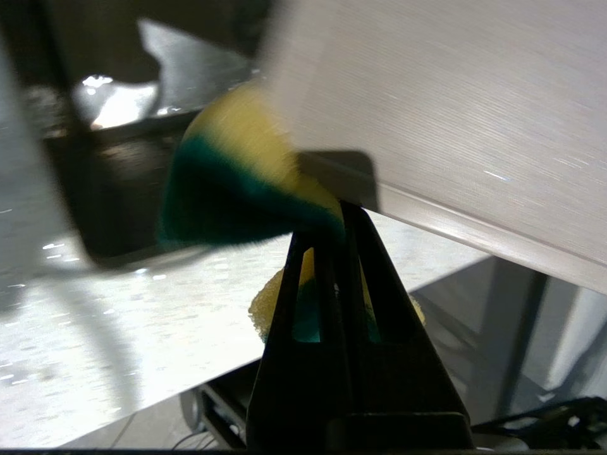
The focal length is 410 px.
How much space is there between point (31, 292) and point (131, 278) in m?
0.046

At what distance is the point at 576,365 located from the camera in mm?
573

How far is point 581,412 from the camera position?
529 mm

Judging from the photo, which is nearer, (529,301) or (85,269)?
(85,269)

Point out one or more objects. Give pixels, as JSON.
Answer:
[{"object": "board", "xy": [492, 126]}, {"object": "sponge", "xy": [232, 182]}]

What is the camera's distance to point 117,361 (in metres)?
0.229

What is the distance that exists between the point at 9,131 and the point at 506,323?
23.32 inches

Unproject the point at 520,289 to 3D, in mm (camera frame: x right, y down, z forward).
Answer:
(281, 81, 531)

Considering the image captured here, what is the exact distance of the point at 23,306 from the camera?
192 millimetres

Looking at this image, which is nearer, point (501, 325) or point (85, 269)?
point (85, 269)

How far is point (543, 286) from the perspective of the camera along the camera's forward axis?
1.658ft

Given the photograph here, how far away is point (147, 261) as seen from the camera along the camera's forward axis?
0.708ft

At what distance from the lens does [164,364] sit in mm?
246

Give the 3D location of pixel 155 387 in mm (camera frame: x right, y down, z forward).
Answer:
(-92, 99, 249)

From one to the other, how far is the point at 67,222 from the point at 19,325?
0.057 meters

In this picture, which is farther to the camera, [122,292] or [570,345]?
[570,345]

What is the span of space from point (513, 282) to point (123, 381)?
1.591 feet

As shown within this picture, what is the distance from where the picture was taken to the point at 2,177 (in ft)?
0.555
